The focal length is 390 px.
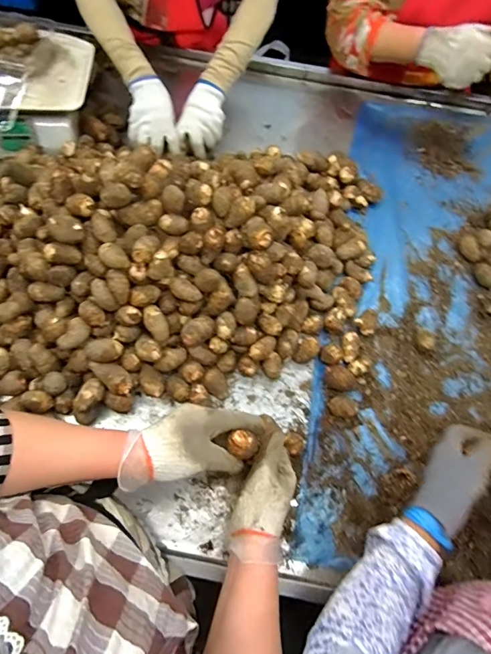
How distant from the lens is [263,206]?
672mm

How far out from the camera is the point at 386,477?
604 millimetres

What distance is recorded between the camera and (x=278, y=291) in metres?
0.643

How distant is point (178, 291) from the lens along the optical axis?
60.5cm

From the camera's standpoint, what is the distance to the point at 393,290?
0.744 m

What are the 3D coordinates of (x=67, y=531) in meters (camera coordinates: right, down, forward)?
(-0.157, 0.181, 0.345)

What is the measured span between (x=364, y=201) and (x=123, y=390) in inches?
23.22

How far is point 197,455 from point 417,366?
0.436 metres

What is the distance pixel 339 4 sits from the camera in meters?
0.740

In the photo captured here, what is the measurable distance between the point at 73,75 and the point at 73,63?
45 mm

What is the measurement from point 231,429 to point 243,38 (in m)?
0.767

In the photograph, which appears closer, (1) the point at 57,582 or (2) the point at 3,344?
(1) the point at 57,582

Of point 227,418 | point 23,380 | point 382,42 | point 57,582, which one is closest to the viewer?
point 57,582

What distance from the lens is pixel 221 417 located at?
0.453 metres

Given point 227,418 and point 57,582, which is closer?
point 57,582

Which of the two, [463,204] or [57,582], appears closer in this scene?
[57,582]

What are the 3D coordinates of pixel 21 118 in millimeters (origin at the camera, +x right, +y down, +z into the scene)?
(-431, -401, 749)

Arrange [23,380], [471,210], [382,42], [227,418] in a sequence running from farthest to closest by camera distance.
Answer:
[471,210] → [382,42] → [23,380] → [227,418]

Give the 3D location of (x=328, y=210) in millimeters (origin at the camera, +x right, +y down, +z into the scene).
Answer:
(162, -227, 760)

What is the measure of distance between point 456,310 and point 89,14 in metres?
0.928

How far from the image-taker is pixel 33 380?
24.39 inches

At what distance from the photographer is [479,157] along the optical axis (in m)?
0.892

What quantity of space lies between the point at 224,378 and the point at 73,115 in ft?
1.988
